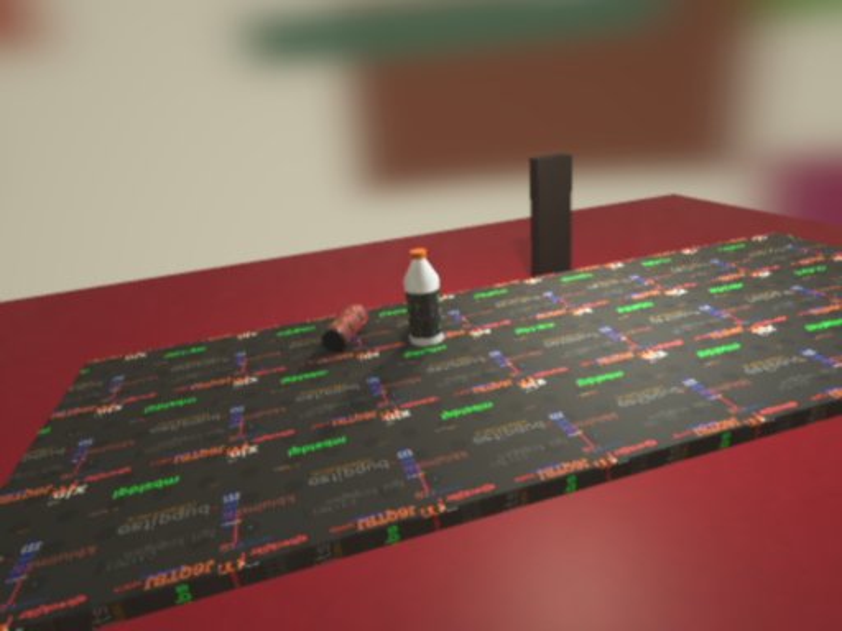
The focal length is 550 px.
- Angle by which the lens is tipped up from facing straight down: 68 deg
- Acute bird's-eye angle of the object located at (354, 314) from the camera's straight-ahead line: 17 deg
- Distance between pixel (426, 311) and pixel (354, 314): 17.4 cm
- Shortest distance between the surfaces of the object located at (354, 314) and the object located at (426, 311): 10.9 cm
